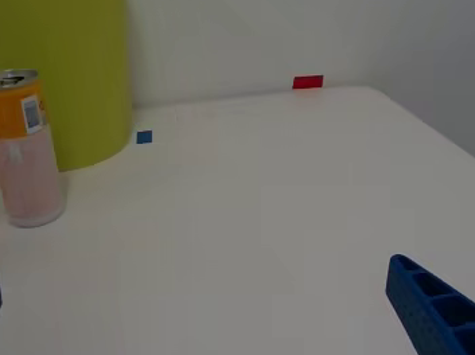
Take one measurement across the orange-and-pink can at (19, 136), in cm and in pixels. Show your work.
Actual size: about 14.1 cm
Edges: (4, 70), (41, 224)
Size in pixels = sqrt((41 - 4)^2 + (224 - 70)^2) = 158 px
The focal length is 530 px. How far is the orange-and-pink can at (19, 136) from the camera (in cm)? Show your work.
Depth = focal length * actual size / size in pixels = 530 * 14.1 / 158 = 47.3 cm
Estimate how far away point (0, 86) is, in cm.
42.7
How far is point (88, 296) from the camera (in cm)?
38.3
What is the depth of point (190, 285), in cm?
38.6
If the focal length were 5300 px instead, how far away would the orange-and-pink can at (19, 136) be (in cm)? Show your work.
Depth = focal length * actual size / size in pixels = 5300 * 14.1 / 158 = 473.0 cm
